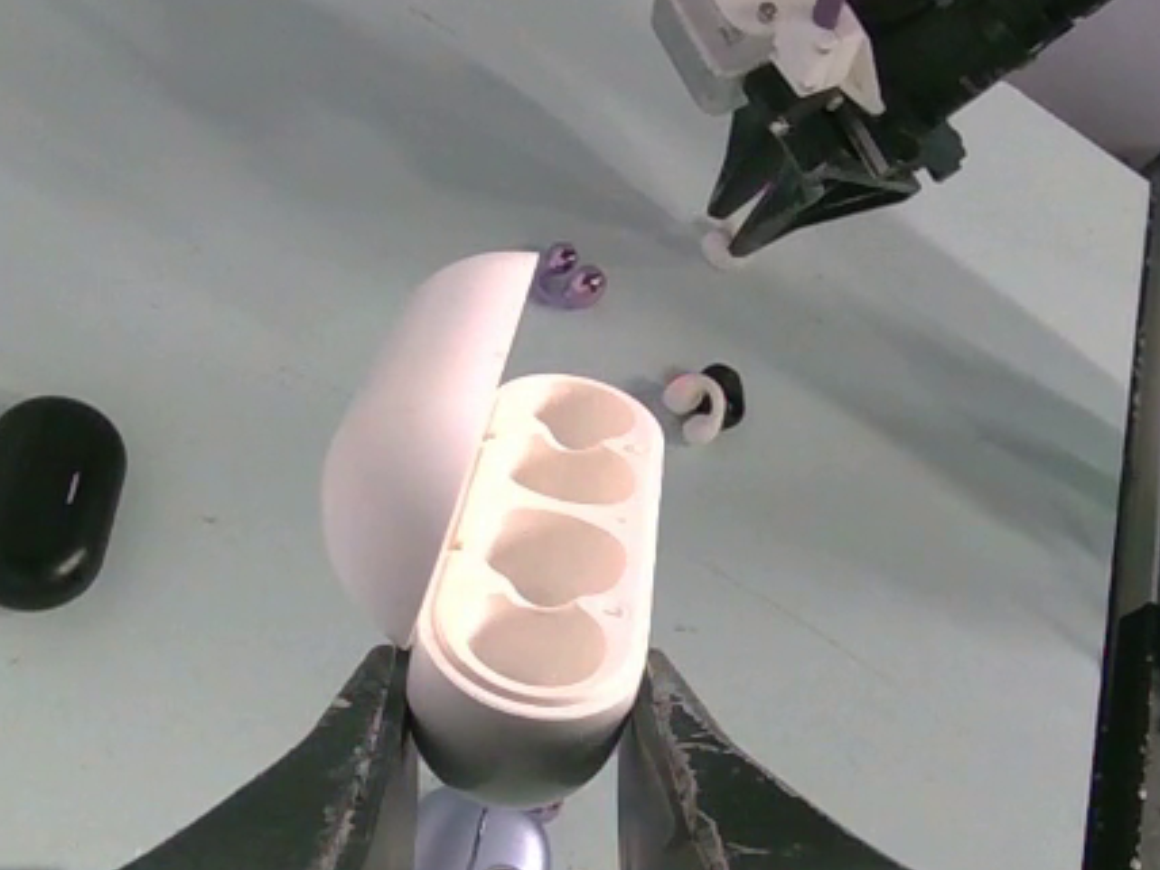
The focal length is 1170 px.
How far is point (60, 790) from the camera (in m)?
0.32
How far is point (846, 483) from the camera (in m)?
0.49
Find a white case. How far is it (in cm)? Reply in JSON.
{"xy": [537, 554], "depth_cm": 13.2}
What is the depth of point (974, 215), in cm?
61.5
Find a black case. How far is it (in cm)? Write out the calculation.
Pixel: (39, 500)
Opposite edges: (10, 609), (71, 398)
Size in pixels = √((71 - 10)² + (609 - 398)²) = 220 px
True size ≈ 6.5 cm
Distance = focal length · true size / size in pixels = 1170 · 6.5 / 220 = 34.6 cm
